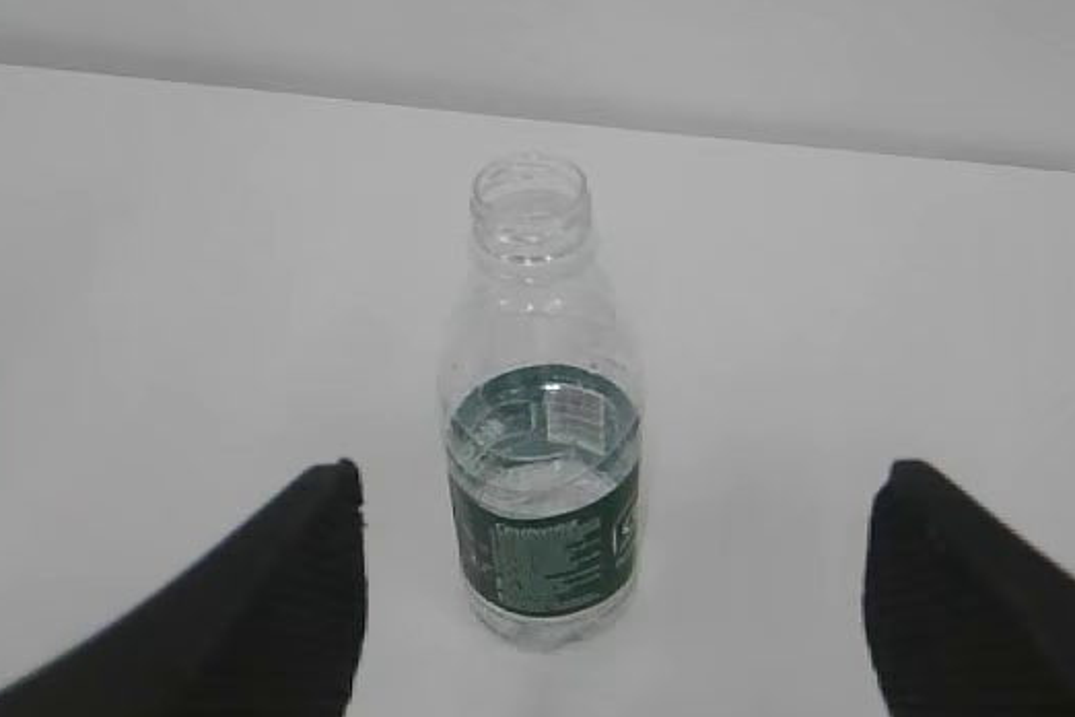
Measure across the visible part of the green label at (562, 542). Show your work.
True span ~ 5.5 cm
Edges: (459, 550), (636, 538)
Span in pixels = sqrt((636 - 459)**2 + (550 - 538)**2) = 177 px
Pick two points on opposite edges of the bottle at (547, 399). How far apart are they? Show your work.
True span ~ 5.6 cm
Edges: (440, 411), (639, 390)
Span in pixels = sqrt((639 - 440)**2 + (411 - 390)**2) = 200 px
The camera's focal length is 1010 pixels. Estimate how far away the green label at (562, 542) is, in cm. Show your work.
Distance from the camera = focal length * true span / span in pixels = 1010 * 5.5 / 177 = 31.4 cm
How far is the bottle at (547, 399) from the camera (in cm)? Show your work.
Distance from the camera = focal length * true span / span in pixels = 1010 * 5.6 / 200 = 28.3 cm
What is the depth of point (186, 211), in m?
0.51
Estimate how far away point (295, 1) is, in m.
0.57
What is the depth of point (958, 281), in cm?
48.1
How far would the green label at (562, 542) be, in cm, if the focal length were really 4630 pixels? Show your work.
Distance from the camera = focal length * true span / span in pixels = 4630 * 5.5 / 177 = 143.9 cm
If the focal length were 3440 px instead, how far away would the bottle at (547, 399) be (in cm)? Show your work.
Distance from the camera = focal length * true span / span in pixels = 3440 * 5.6 / 200 = 96.3 cm
